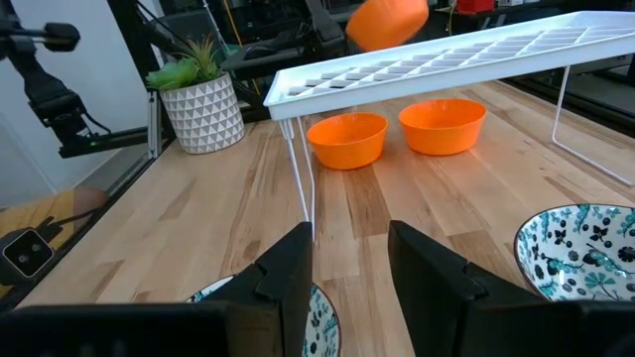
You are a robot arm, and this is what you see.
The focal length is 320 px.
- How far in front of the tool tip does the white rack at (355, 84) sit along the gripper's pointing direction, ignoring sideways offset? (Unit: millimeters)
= 184
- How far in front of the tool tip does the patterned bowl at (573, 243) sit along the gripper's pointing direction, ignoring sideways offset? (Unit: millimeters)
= 106
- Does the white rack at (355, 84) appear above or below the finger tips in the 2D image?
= above
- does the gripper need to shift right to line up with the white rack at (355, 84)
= yes
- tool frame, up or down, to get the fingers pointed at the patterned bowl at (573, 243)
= down
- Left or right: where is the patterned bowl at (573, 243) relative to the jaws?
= right
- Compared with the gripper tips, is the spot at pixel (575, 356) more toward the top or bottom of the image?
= bottom
